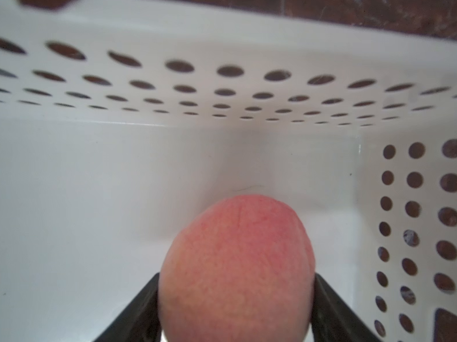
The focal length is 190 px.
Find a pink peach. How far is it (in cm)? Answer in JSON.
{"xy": [236, 266], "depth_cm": 7.1}
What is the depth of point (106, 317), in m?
0.116
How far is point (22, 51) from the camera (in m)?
0.053
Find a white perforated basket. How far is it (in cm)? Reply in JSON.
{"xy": [235, 86], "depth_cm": 7.0}
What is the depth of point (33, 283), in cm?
11.0
